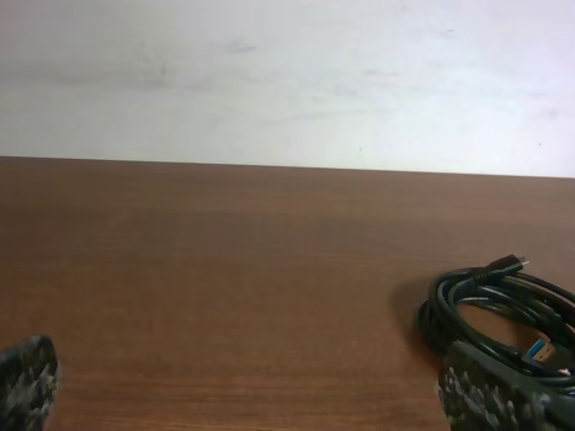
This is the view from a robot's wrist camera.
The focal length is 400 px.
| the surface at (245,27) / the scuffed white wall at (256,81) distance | 2.8 in. |
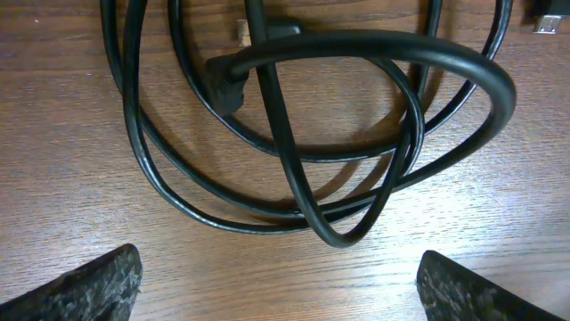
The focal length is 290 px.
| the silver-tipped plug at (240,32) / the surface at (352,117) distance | 2.7 in. |
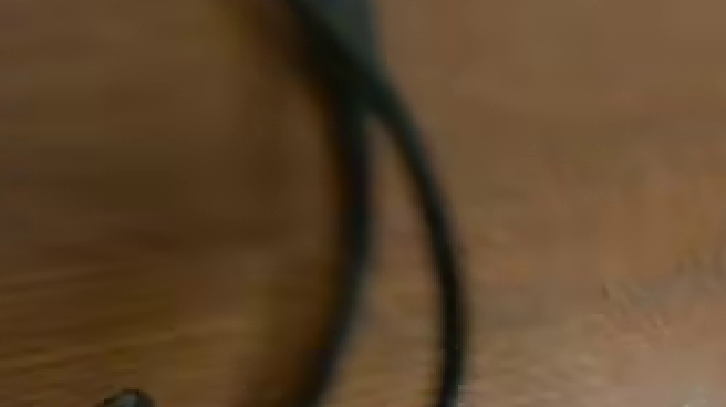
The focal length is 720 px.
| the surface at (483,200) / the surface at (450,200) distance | 0.3 in. |
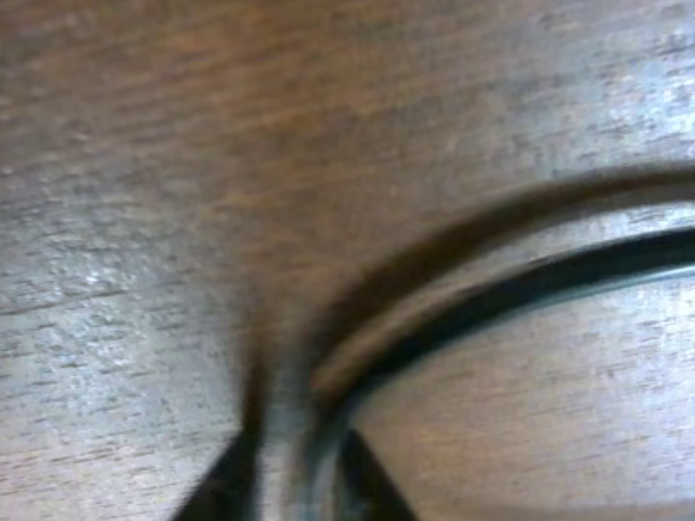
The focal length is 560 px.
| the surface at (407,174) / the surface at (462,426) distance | 2.1 in. |
